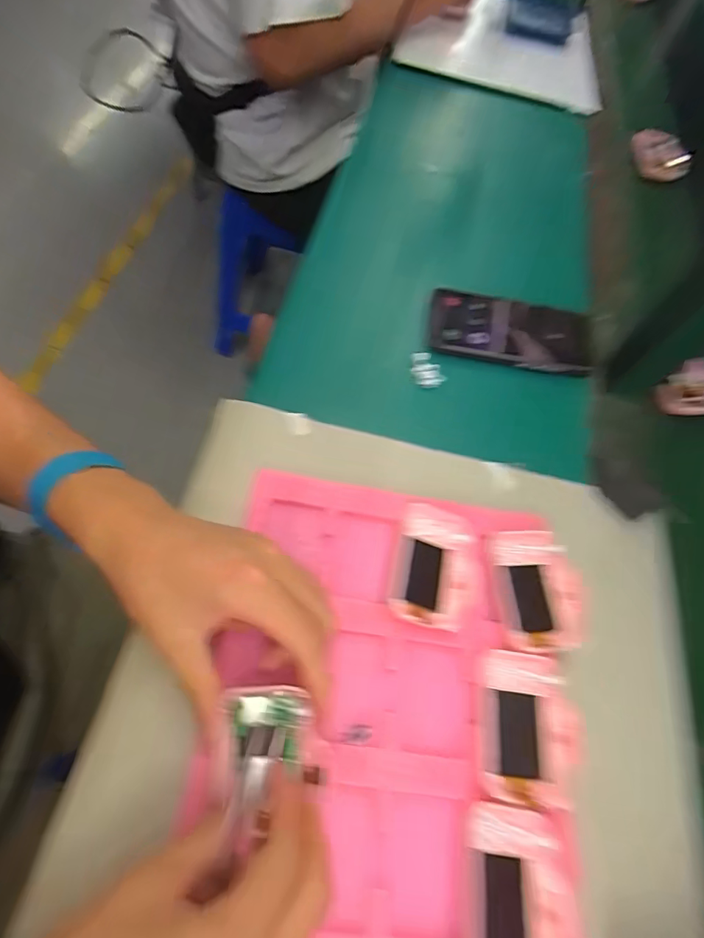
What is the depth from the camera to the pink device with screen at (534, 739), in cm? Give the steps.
Edges: (527, 654), (527, 807)
Real span parallel to the image plane ~ 9.6 cm
Span in the image = 807 - 654 = 153 px
Focal length ~ 490 px
Depth = focal length * real span / span in the image = 490 * 9.6 / 153 = 30.7 cm
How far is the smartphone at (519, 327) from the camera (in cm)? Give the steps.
Edges: (427, 319), (590, 348)
Real span parallel to the image plane ~ 16.4 cm
Span in the image = sqrt((590 - 427)**2 + (348 - 319)**2) = 166 px
Depth = focal length * real span / span in the image = 490 * 16.4 / 166 = 48.4 cm
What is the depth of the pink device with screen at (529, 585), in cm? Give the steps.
Edges: (534, 530), (534, 653)
Real span parallel to the image plane ~ 8.8 cm
Span in the image = 653 - 530 = 123 px
Depth = focal length * real span / span in the image = 490 * 8.8 / 123 = 35.1 cm
